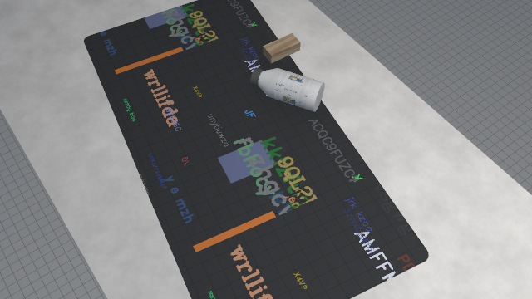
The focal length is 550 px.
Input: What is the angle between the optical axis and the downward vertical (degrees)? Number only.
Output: 34
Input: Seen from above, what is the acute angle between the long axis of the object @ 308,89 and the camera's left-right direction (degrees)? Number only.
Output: 24
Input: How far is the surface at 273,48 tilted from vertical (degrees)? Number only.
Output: 89
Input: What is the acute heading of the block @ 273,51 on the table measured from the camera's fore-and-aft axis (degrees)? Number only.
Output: 60
